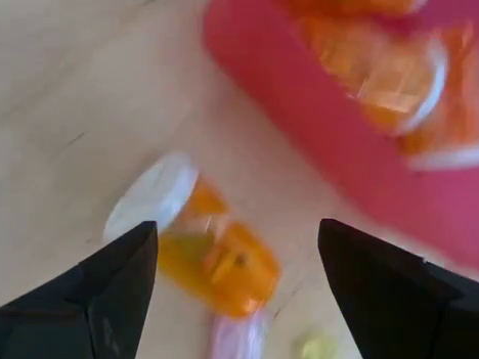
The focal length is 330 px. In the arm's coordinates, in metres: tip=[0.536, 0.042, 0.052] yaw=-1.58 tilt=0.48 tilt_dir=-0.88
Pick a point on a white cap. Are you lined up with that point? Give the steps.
White cap: pixel (150, 194)
Where the gripper would land: (218, 231)
Error right in the image ≈ -0.024 m
Error up in the image ≈ 0.014 m
Image right, in the arm's axes = (cos(yaw), sin(yaw)) = (cos(-1.58), sin(-1.58)) = (-0.009, -1.000)
Image up, in the arm's axes = (-sin(yaw), cos(yaw)) = (1.000, -0.009)
Move = error right × image right + error up × image up = -0.024 × (-0.009, -1.000) + 0.014 × (1.000, -0.009) = (0.014, 0.024) m
New position = tip + move = (0.536, 0.042) + (0.014, 0.024) = (0.550, 0.066) m
Distance to move = √(0.014² + 0.024²) = 0.028 m
Lined up (within 0.02 m)? 0.028 ≥ 0.02, so no
